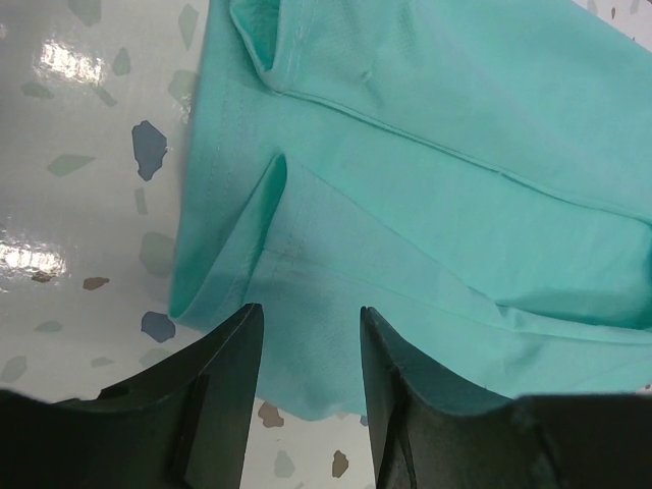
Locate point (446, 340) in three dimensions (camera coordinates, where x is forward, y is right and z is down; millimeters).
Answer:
(227, 65, 53)

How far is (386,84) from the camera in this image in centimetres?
17.3

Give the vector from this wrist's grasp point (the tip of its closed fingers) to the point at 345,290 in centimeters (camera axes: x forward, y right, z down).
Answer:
(3.8, 1.4, -0.4)

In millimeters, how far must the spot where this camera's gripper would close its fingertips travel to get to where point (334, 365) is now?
44

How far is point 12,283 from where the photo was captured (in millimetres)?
142

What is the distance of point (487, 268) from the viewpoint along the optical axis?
24.7 centimetres

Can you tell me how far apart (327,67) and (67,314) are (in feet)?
0.47

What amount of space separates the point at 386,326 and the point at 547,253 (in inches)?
7.90

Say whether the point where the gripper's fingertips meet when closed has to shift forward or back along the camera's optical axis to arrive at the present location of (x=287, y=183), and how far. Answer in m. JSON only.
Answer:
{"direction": "forward", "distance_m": 0.020}

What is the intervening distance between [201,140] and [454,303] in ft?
0.53

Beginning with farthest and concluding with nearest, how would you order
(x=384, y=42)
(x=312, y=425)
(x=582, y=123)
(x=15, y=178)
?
1. (x=582, y=123)
2. (x=312, y=425)
3. (x=384, y=42)
4. (x=15, y=178)

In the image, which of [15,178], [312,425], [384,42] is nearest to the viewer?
[15,178]

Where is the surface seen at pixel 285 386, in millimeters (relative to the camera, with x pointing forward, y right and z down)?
(178, -21, 62)

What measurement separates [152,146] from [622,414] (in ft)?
0.53

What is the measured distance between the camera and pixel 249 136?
16.6cm

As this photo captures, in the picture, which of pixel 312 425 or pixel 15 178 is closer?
pixel 15 178

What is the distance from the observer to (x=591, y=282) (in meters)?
0.30

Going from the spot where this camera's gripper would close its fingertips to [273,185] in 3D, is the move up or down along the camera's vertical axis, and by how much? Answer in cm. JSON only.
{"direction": "up", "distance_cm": 5.1}

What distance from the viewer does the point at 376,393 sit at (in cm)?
9.7

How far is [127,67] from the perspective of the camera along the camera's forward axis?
143 millimetres

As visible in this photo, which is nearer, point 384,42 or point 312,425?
point 384,42

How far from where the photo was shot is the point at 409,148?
203 mm

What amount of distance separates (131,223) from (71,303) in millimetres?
38

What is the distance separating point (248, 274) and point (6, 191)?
0.291 feet

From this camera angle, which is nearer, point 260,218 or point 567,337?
point 260,218

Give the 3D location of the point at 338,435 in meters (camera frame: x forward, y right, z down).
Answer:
(0.228, 0.003, 0.108)

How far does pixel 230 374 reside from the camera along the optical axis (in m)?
0.10
